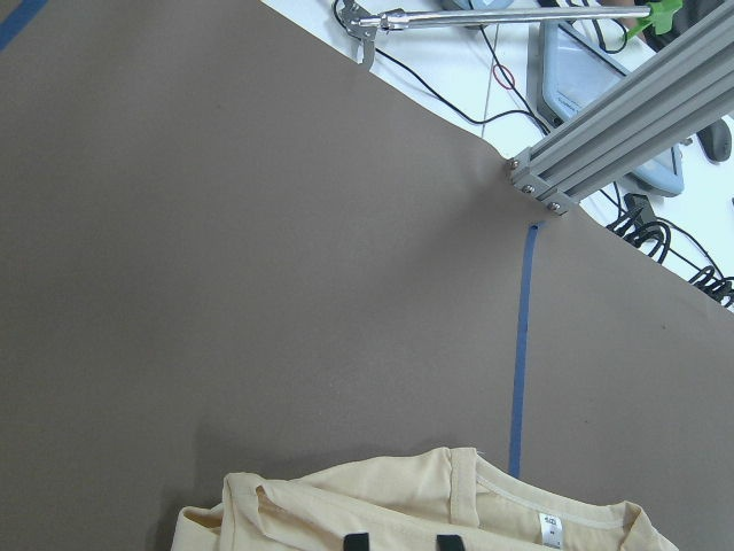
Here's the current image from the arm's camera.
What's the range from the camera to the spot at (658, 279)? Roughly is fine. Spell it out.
twenty-two inches
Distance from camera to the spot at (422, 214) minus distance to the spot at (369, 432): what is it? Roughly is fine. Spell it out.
four inches
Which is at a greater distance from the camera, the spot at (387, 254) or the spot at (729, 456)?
the spot at (729, 456)
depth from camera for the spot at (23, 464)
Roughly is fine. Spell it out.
nine inches
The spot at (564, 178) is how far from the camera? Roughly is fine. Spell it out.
eighteen inches
